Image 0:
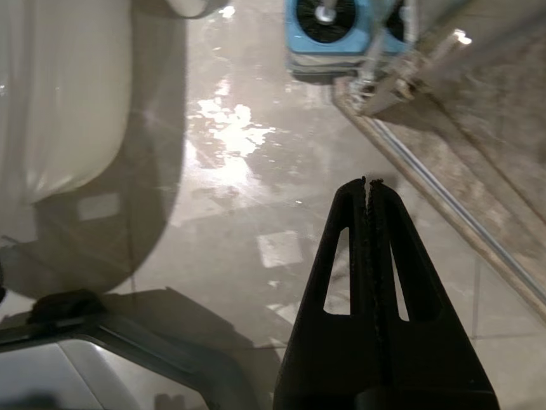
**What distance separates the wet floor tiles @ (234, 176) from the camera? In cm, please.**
The estimated depth of the wet floor tiles @ (234, 176) from the camera is 69.5 cm.

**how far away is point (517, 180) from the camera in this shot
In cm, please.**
Point (517, 180) sits 64.8 cm from the camera.

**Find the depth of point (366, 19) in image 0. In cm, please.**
Point (366, 19) in image 0 appears at a camera distance of 50.0 cm.

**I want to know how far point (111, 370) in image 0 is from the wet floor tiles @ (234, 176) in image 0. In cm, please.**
distance from point (111, 370) in image 0 to the wet floor tiles @ (234, 176) in image 0 is roughly 34.2 cm

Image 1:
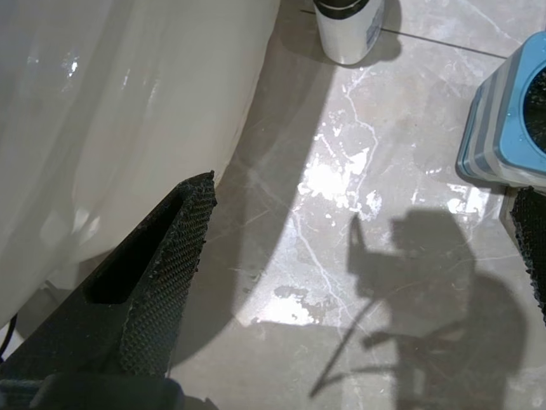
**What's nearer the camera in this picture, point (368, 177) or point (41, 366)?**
Between point (368, 177) and point (41, 366), the lens is nearest to point (41, 366).

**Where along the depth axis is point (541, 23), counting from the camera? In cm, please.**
Measured from the camera, point (541, 23) is 42.5 cm away.

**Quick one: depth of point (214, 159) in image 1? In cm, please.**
Point (214, 159) in image 1 lies at roughly 45.4 cm from the camera.

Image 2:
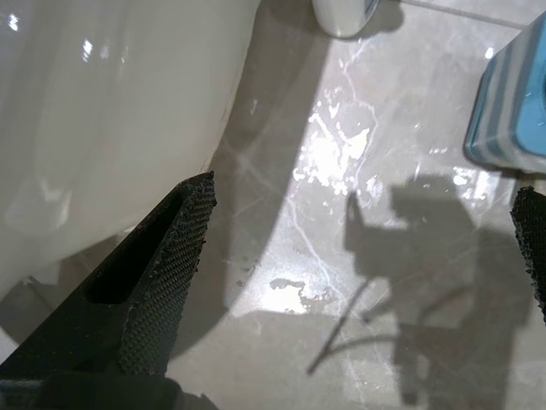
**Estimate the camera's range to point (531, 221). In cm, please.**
Along the camera's viewing axis, point (531, 221) is 10.2 cm out.

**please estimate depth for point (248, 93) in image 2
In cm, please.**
Point (248, 93) in image 2 appears at a camera distance of 46.2 cm.

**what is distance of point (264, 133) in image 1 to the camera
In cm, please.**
The depth of point (264, 133) in image 1 is 50.2 cm.

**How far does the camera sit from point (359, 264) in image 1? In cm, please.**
The distance from the camera to point (359, 264) in image 1 is 47.7 cm.

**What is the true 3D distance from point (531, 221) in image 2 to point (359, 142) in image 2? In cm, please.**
The actual distance between point (531, 221) in image 2 and point (359, 142) in image 2 is close to 34.5 cm.

